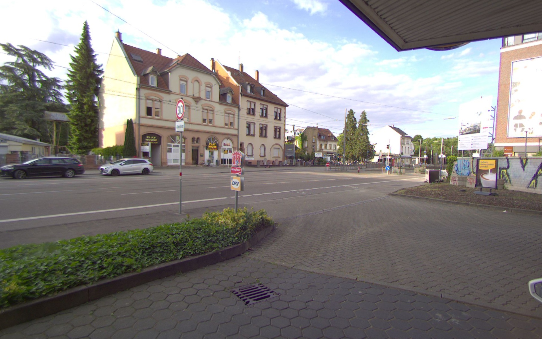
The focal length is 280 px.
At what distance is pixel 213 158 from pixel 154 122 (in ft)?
32.9

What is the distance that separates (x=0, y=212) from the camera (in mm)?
7940

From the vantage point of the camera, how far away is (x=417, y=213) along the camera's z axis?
8.67m

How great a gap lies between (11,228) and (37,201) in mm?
4119

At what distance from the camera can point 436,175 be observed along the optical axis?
23.0 metres

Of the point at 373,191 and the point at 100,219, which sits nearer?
the point at 100,219

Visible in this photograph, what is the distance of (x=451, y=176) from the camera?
1897 centimetres

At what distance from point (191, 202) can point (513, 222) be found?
9.95 meters

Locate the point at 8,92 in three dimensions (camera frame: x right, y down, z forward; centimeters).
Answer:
(-5427, -1551, 5699)

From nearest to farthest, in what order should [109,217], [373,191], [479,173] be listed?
[109,217], [479,173], [373,191]

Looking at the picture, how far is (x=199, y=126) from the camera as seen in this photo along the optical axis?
129ft

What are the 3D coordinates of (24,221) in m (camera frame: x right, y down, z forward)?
(-6.35, 1.23, 7.10)

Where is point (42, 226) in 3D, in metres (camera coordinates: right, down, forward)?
(-5.31, 1.21, 6.40)

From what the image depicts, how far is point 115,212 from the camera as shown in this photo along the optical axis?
28.2 ft

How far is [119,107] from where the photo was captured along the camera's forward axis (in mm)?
34823

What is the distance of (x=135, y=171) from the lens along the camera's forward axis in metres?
25.4

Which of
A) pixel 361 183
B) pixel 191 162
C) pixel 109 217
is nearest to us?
pixel 109 217

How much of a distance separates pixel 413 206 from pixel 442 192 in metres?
3.38

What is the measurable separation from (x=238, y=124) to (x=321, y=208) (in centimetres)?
3670

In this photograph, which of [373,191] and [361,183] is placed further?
[361,183]

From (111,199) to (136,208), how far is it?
199 centimetres

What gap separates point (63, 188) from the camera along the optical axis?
13086 mm
